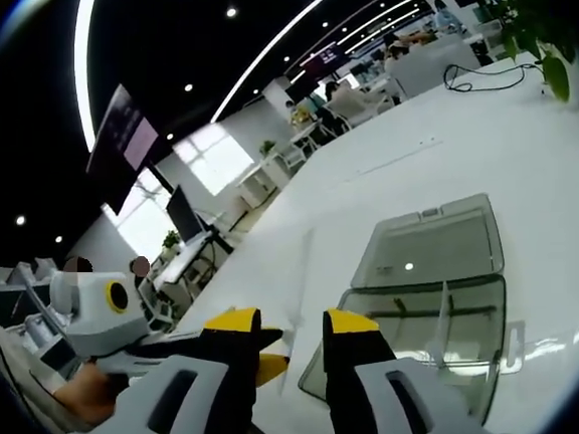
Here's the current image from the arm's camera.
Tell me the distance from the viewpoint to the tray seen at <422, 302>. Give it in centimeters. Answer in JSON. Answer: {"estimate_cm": 16}
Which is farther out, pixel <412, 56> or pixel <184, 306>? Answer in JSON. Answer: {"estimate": "pixel <184, 306>"}
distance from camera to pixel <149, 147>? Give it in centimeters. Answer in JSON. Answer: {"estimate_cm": 68}
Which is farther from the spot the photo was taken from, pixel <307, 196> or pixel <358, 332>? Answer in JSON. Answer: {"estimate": "pixel <307, 196>"}
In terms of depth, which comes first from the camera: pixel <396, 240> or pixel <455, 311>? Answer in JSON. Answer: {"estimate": "pixel <455, 311>"}
